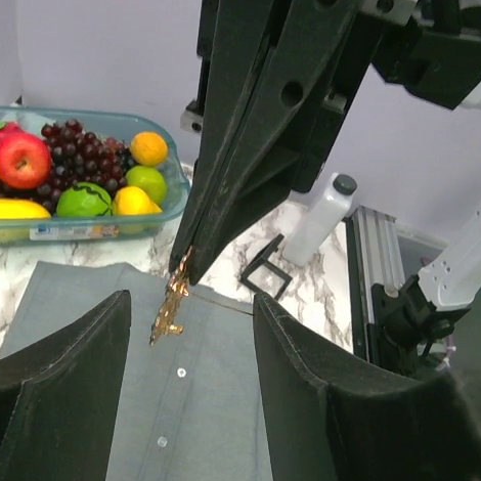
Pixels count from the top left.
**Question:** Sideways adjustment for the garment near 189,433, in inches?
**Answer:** 0.6 inches to the left to line up with the garment near 189,433.

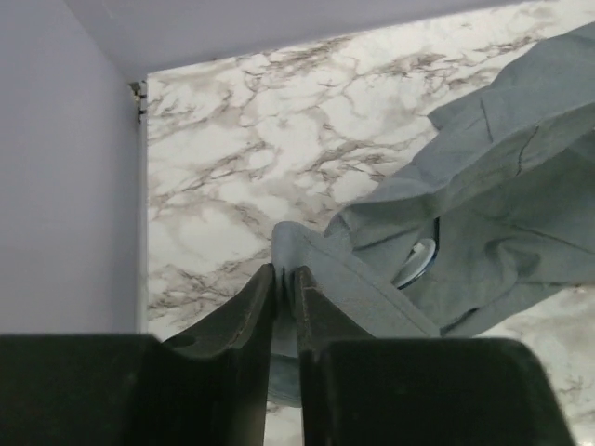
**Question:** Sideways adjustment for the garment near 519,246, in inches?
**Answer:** 9.2 inches to the right to line up with the garment.

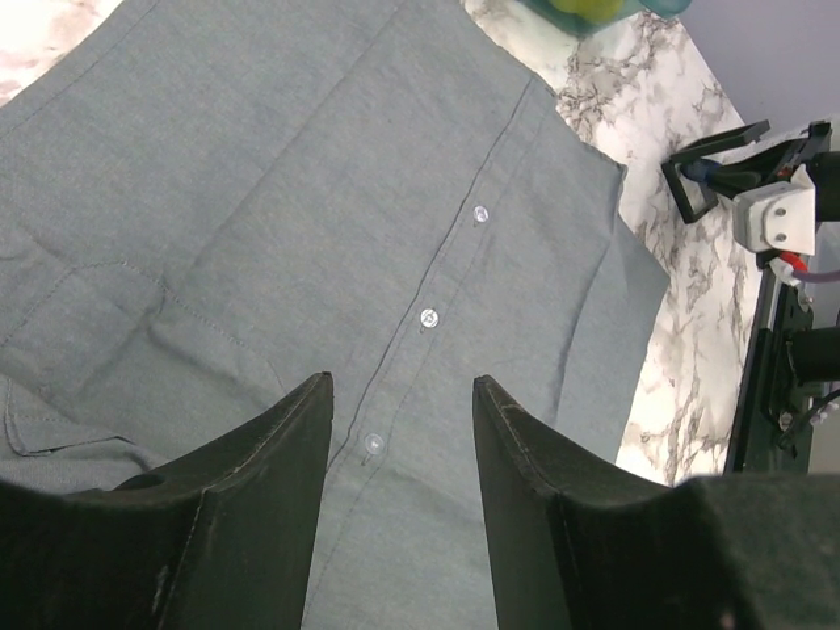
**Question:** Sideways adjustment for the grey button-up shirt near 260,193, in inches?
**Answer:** 3.2 inches to the left to line up with the grey button-up shirt.

